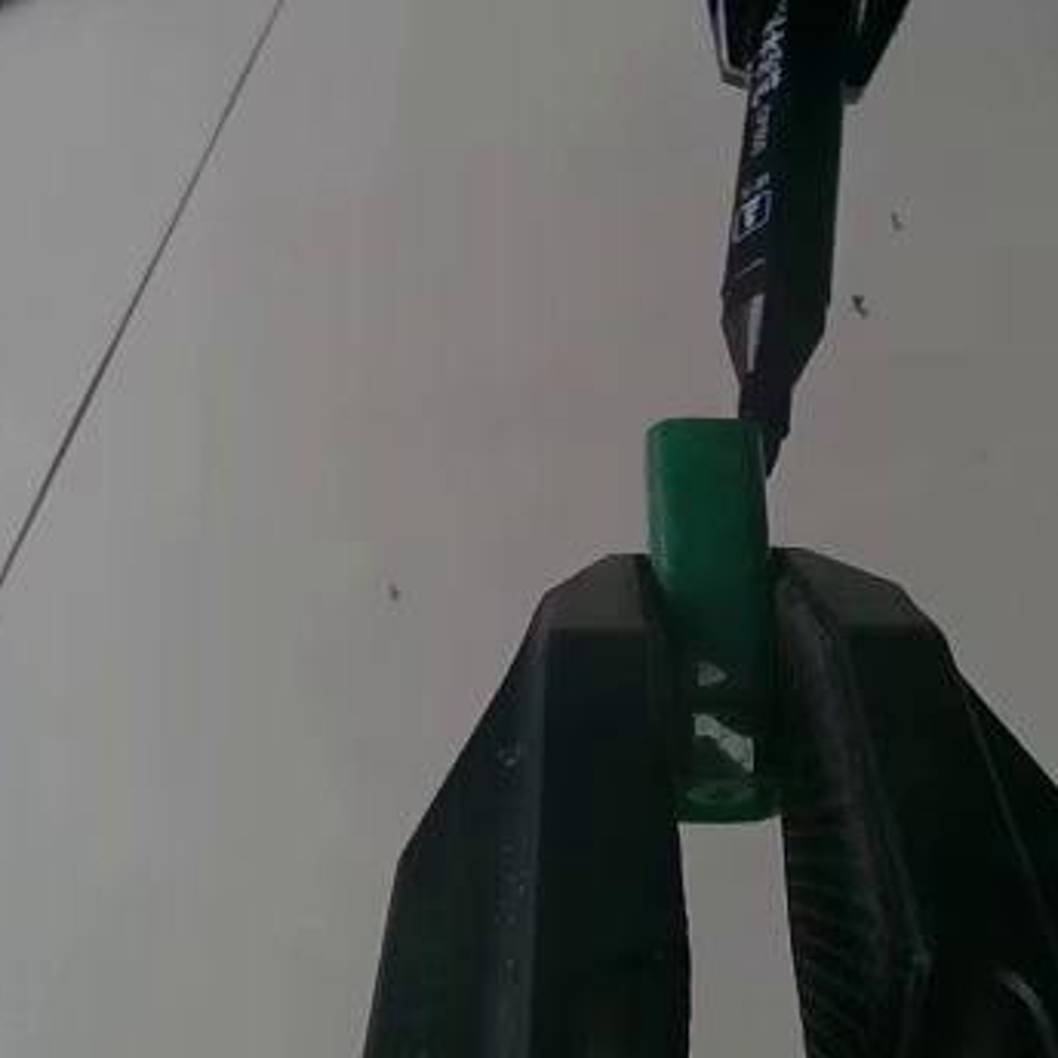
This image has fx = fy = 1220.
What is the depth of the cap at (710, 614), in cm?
9.7
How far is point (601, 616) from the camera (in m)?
0.081
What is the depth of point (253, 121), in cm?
31.0
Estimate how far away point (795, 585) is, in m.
0.088
